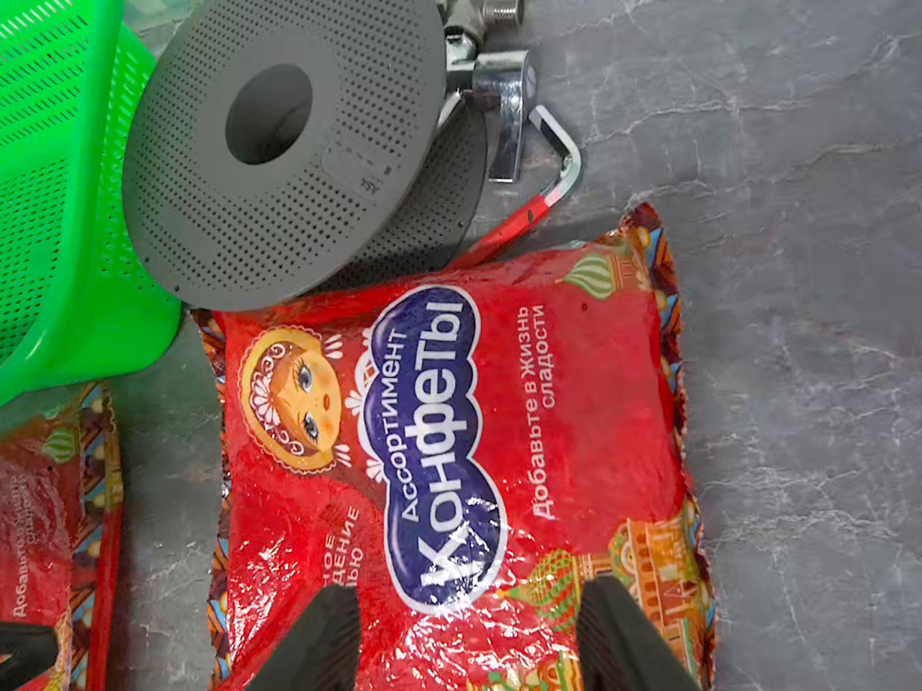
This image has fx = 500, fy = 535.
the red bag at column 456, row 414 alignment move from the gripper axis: 0.6 cm left, then 2.8 cm down
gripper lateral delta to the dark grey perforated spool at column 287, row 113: 10.7 cm left
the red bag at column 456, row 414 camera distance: 20.2 cm
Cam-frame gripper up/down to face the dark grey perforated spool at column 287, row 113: Up
